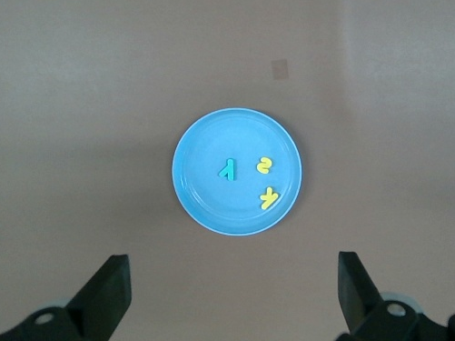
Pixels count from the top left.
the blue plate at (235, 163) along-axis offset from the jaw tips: 39 cm
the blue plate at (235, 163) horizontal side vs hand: left
